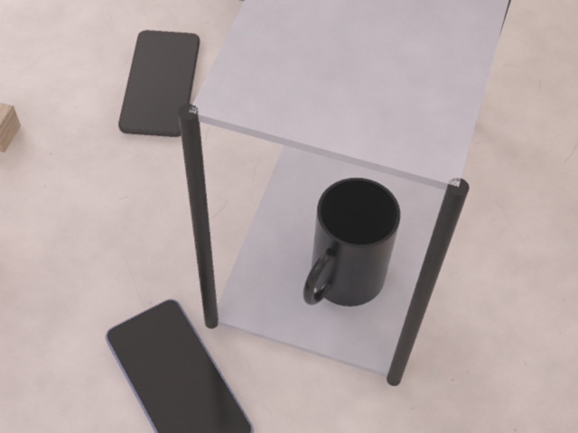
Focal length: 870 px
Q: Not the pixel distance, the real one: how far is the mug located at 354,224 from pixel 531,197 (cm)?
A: 21.1 centimetres
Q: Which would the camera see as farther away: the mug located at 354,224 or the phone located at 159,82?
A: The phone
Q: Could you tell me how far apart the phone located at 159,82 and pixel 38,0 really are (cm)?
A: 20.9 centimetres
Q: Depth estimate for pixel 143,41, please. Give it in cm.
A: 102.7 centimetres
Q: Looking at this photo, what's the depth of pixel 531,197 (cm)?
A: 93.2 centimetres
